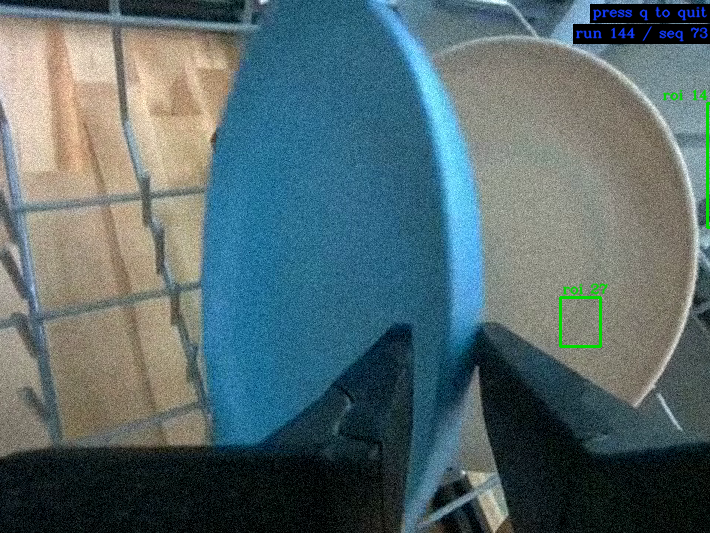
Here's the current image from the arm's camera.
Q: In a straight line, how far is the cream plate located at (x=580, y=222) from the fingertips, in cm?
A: 11.4 centimeters
